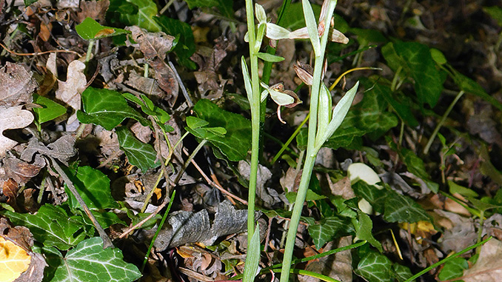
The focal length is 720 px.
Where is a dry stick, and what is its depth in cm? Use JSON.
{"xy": [82, 203], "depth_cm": 39.6}
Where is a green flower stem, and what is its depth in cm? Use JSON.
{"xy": [308, 160], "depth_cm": 33.1}
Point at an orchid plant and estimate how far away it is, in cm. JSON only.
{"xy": [323, 122], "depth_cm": 32.6}
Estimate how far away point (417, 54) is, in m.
0.582
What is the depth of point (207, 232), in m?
0.449
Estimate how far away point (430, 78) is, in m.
0.578
